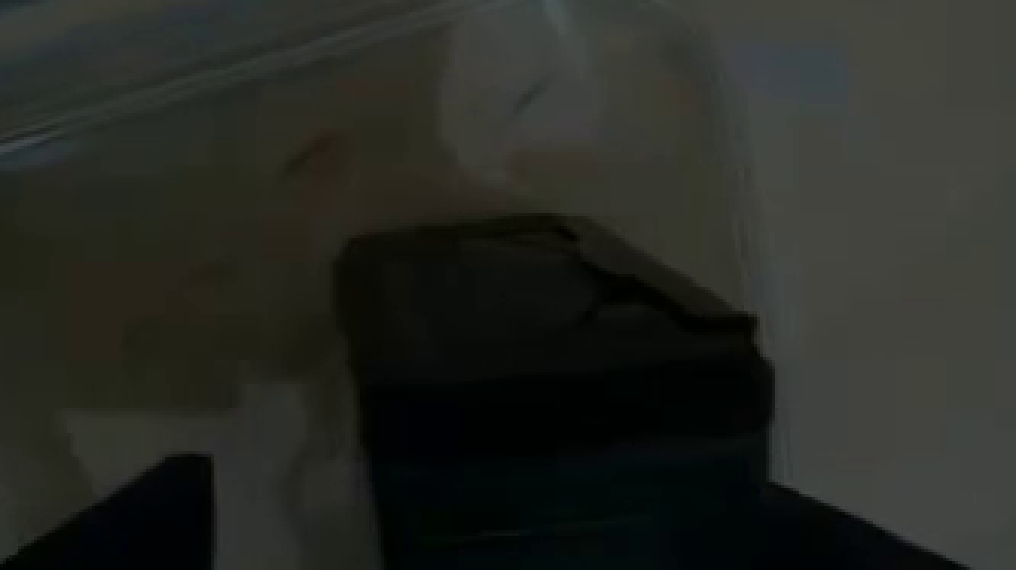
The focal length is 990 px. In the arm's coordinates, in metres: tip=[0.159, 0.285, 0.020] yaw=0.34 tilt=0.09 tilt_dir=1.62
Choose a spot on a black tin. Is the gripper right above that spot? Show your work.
Black tin: at (572, 507)
Spot straight below the gripper: (465, 498)
Offset right in the picture ~ 0.005 m
Offset up in the picture ~ 0.012 m
Picture right, in the arm's axes = (cos(yaw), sin(yaw)) = (cos(0.34), sin(0.34)) = (0.943, 0.333)
Picture up, in the arm's axes = (-sin(yaw), cos(yaw)) = (-0.333, 0.943)
Move = offset right * picture right + offset up * picture up = 0.005 * (0.943, 0.333) + 0.012 * (-0.333, 0.943) = (0.001, 0.013) m
New position = tip + move = (0.159, 0.285) + (0.001, 0.013) = (0.160, 0.298) m
Distance to move = sqrt(0.001**2 + 0.013**2) = 0.013 m
Lined up (within 0.02 m)? 0.013 < 0.02, so yes
